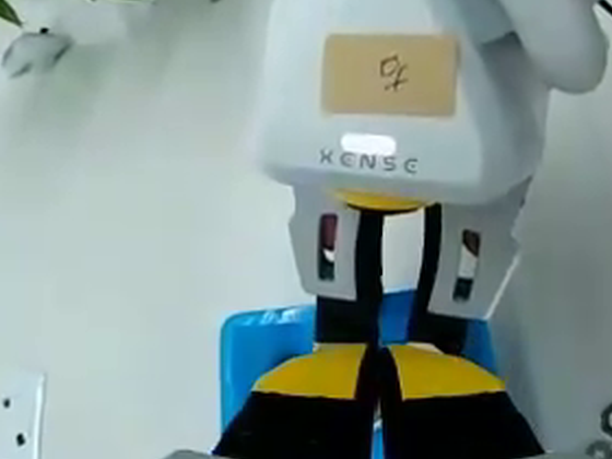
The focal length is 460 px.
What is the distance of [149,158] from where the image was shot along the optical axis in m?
0.371

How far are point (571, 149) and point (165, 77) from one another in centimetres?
36.8

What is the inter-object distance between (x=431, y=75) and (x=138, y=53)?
1.540 feet

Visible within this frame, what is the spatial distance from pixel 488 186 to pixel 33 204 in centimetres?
42.1

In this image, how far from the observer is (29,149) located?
1.417 feet

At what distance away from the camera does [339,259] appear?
171 mm

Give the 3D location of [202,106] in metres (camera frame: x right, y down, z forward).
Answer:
(-0.092, -0.104, 0.386)

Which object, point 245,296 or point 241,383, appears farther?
point 245,296

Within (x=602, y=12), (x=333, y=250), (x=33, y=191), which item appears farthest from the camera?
(x=33, y=191)

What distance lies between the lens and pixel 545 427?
199 mm

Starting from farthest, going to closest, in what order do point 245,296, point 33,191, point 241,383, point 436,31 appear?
point 33,191 → point 245,296 → point 241,383 → point 436,31

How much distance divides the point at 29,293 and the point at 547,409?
373 mm

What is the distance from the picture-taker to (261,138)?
93 millimetres

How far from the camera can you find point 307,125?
8.7cm

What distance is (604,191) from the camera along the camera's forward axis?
248 mm

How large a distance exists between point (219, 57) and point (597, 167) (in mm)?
344

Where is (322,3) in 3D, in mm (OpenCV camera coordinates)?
(2, -45, 84)

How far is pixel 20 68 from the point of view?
20.82 inches

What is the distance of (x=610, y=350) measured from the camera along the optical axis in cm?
20.4

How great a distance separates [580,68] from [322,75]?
5.0 centimetres

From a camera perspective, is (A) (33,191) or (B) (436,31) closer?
(B) (436,31)

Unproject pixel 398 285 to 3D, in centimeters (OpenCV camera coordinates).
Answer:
(5.2, 3.3, 26.2)

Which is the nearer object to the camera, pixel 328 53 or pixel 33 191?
pixel 328 53
